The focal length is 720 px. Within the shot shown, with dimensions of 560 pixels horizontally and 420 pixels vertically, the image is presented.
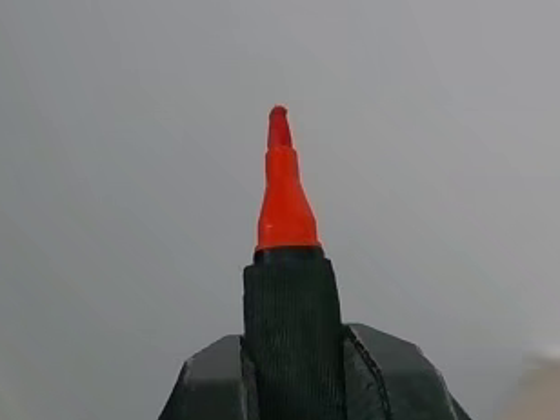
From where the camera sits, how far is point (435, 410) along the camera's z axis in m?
0.073

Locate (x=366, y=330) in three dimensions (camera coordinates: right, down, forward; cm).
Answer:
(1.1, 1.5, 9.2)

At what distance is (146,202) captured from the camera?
2.701ft

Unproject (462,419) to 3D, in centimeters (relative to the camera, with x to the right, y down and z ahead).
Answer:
(1.9, 2.2, 7.4)

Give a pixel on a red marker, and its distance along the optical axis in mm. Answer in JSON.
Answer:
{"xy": [282, 199], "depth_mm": 105}

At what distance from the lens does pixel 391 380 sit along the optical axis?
0.077 metres

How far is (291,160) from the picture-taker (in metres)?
0.114

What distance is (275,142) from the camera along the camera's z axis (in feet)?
0.395

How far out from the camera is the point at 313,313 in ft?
0.299

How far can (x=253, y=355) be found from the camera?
89 millimetres

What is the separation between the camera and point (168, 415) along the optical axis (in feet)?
0.243
